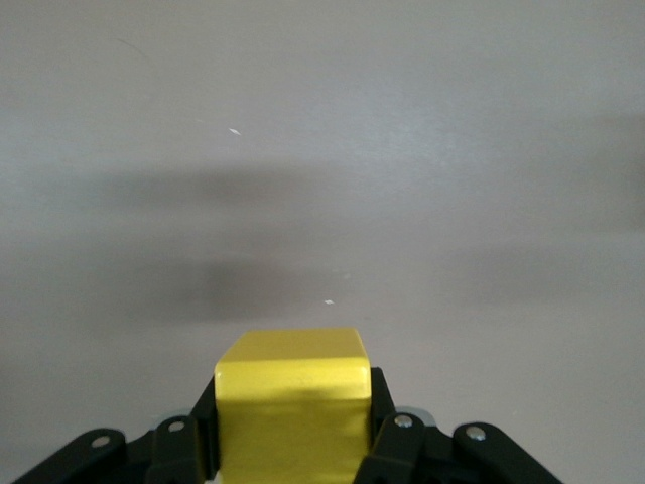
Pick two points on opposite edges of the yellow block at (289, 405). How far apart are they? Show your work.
Real size ≈ 5.0 cm
Opposite edges: (217, 405), (369, 405)
Size in the image = 369 - 217 = 152 px
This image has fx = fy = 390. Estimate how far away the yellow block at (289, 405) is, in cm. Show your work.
Depth = focal length · real size / size in the image = 390 · 5.0 / 152 = 12.8 cm
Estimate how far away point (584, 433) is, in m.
0.399
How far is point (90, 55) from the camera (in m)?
0.318
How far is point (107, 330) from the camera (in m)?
0.365
